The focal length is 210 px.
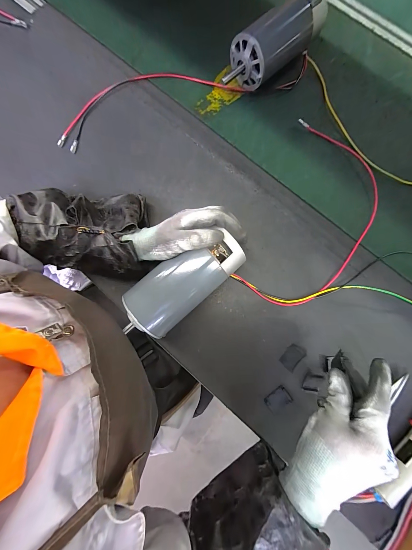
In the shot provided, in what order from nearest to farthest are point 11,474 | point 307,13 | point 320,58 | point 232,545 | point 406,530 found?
1. point 11,474
2. point 232,545
3. point 406,530
4. point 307,13
5. point 320,58

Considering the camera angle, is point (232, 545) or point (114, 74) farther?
point (114, 74)

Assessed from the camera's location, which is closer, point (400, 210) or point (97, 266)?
point (97, 266)

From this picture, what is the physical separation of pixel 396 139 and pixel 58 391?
637 mm

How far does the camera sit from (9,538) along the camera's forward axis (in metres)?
0.127

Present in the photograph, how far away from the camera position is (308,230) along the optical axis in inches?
13.79

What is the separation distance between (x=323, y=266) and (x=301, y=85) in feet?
1.179

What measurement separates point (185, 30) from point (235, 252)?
28.57 inches

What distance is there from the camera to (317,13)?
1.110 ft

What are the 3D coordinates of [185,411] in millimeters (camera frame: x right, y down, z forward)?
(-35, 237, 390)

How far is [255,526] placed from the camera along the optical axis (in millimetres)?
229

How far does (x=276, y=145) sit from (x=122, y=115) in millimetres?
300

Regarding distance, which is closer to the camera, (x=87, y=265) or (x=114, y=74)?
(x=87, y=265)

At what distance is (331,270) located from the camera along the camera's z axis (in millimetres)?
346

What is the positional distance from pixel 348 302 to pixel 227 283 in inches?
7.85

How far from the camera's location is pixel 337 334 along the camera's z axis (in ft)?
1.110

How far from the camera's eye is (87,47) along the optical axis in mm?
398

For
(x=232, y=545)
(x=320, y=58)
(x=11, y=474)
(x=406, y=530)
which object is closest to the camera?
(x=11, y=474)

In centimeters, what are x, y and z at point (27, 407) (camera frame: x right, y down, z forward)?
(-12.8, 9.4, 16.3)

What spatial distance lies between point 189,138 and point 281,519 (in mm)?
523

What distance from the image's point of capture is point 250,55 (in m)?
0.327

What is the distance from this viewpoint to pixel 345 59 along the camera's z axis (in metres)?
0.392

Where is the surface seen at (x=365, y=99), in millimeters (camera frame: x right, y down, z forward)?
(316, -349, 384)
